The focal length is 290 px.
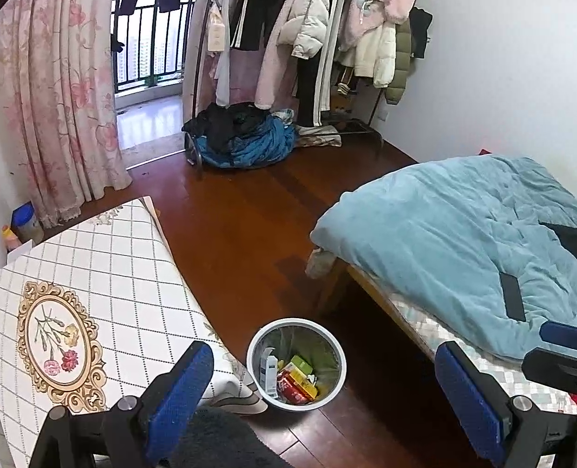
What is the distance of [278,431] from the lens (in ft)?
2.392

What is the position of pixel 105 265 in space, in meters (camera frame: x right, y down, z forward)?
(-0.433, 0.060, 0.568)

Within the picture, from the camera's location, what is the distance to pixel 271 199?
150.3 cm

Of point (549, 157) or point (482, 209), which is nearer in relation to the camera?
point (482, 209)

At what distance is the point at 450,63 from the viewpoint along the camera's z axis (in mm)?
1463

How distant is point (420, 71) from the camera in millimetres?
1681

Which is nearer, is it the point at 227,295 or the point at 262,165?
the point at 227,295

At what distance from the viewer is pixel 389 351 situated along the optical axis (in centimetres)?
97.1

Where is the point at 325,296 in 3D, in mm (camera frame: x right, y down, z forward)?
(127, 215, 966)

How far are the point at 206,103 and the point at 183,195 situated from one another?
58.3 centimetres

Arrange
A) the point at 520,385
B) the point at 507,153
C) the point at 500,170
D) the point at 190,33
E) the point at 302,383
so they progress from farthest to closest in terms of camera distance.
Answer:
the point at 507,153 → the point at 190,33 → the point at 500,170 → the point at 302,383 → the point at 520,385

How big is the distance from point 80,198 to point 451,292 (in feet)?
5.554

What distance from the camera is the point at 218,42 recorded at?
3.766 feet

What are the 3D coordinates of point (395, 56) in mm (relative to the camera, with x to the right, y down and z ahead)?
(569, -1042, 1330)

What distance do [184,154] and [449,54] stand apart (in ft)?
6.237

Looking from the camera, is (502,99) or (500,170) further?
(502,99)

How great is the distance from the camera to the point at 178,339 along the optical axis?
1.581ft

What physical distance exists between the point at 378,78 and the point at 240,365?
5.222 feet

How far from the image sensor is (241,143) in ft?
4.938

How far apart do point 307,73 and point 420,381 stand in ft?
5.285

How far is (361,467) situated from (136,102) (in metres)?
3.267

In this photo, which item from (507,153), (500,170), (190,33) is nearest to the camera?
(500,170)

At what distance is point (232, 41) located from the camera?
118.3 centimetres
